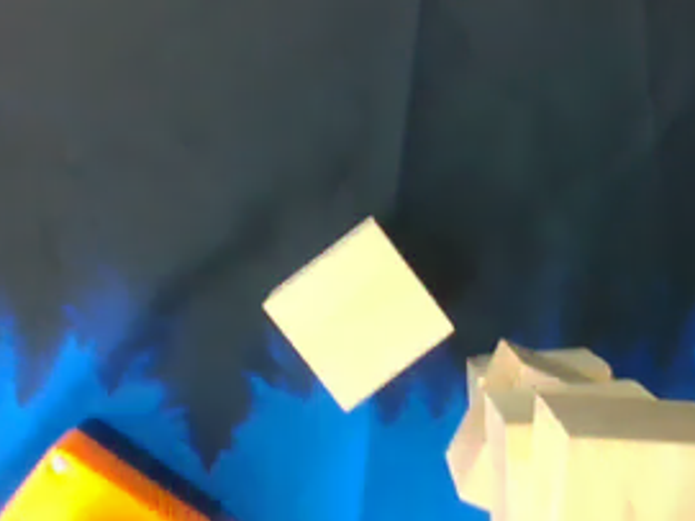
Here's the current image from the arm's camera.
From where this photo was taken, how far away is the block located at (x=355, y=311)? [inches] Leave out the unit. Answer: 19.5
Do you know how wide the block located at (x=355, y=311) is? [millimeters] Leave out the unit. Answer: 59
